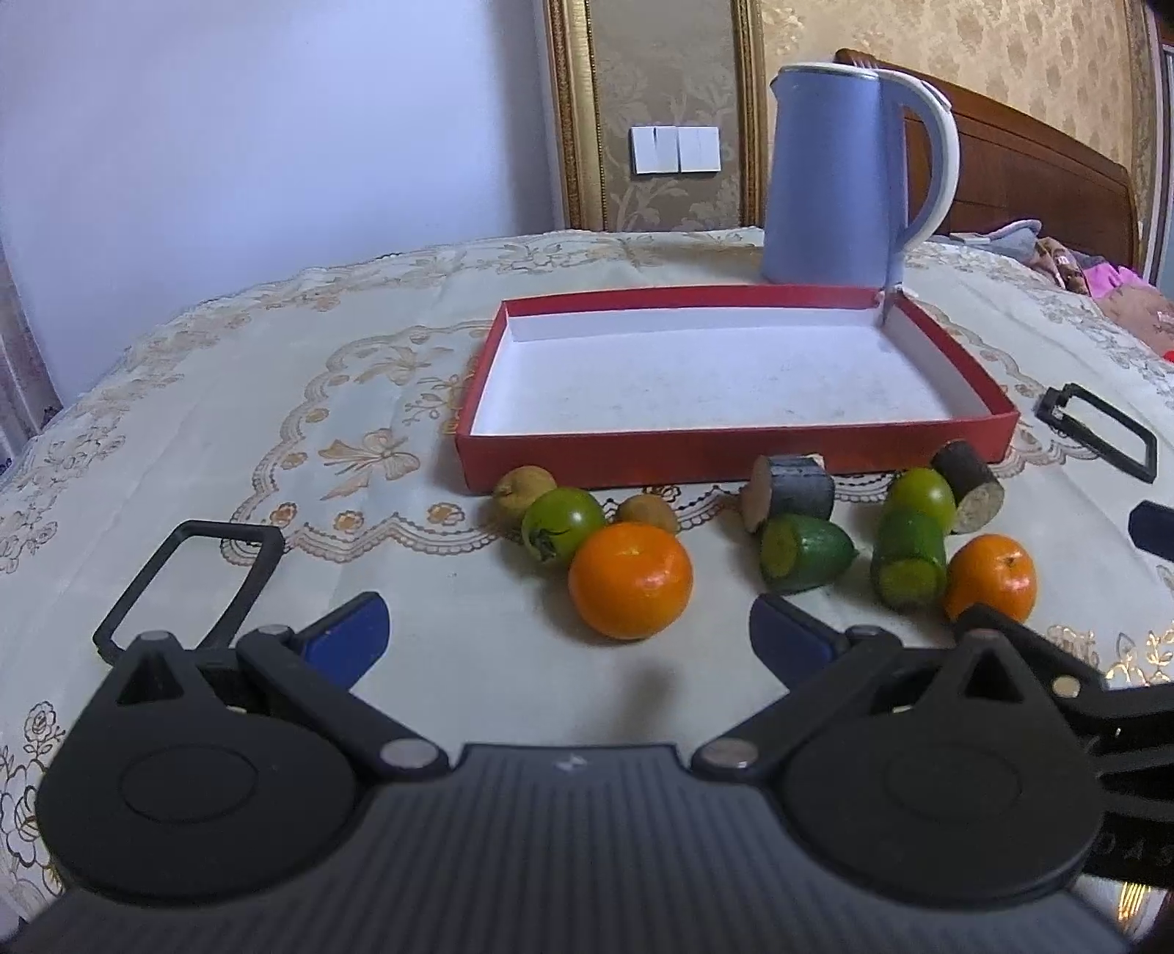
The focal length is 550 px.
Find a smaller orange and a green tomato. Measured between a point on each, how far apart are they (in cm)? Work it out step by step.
Smaller orange: at (629, 581), depth: about 18.7 cm
Green tomato: at (556, 525), depth: about 21.5 cm
Offset across the image: about 3.1 cm
Depth offset = 21.5 - 18.7 = 2.8 cm
Straight-line distance = sqrt(offset across the image^2 + depth offset^2) = sqrt(3.1^2 + 2.8^2) = 4.2 cm
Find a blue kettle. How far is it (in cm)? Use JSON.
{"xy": [837, 197], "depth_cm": 41.2}
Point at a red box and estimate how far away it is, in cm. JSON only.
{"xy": [633, 385], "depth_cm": 34.8}
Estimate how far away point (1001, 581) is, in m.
0.16
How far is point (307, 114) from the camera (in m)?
0.76
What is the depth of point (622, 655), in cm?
19.3
